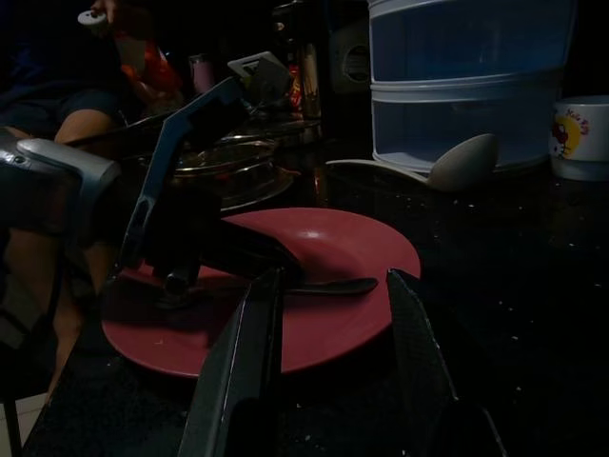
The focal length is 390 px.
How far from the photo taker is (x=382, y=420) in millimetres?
174

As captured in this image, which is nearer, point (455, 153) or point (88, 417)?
point (88, 417)

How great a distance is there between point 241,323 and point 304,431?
0.114 metres

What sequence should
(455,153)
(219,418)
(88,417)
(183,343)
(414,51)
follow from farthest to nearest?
(414,51), (455,153), (183,343), (88,417), (219,418)

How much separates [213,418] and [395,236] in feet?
0.851

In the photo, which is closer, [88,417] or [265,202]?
[88,417]

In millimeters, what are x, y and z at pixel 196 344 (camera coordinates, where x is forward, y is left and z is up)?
(227, 63, -74)

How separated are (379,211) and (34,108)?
3.263 ft

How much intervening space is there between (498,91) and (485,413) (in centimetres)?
42.8

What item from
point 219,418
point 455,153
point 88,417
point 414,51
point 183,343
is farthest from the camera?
point 414,51

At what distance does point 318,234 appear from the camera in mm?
352

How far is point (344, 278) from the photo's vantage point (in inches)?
11.13

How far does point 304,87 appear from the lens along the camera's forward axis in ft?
2.577

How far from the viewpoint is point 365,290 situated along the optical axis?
0.848 feet

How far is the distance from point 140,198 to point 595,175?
45.6 cm

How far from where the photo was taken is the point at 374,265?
0.288m

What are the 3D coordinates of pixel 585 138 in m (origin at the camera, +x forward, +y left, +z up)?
(0.408, -0.300, 0.084)

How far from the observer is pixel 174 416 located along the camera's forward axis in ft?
0.610

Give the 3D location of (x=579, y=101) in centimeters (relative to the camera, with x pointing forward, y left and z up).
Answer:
(42.7, -30.6, 12.9)

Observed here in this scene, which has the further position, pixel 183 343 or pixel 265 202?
pixel 265 202

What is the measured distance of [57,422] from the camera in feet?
0.625

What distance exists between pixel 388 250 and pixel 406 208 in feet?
0.410

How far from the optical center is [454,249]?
31.2 centimetres
